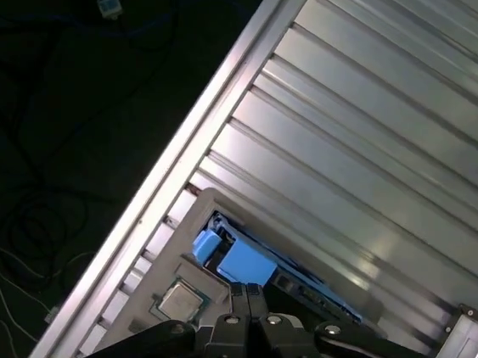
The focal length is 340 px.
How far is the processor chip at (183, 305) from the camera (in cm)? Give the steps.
Real size ~ 3.5 cm
Opposite edges: (166, 292), (195, 314)
Size in pixels = sqrt((195 - 166)**2 + (314 - 292)**2) = 36 px
Distance from the camera = focal length * real size / size in pixels = 340 * 3.5 / 36 = 33.1 cm
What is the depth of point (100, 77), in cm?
117.1
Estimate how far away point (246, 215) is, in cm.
33.6
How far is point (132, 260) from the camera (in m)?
0.334
